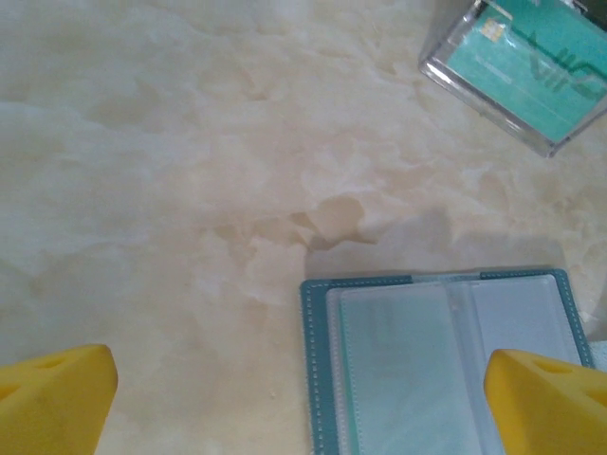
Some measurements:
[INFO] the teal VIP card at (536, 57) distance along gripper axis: 17cm
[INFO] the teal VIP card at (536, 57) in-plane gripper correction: right 14cm and up 7cm
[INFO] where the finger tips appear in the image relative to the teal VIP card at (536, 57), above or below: below
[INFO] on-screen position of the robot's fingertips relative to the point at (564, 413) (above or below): above
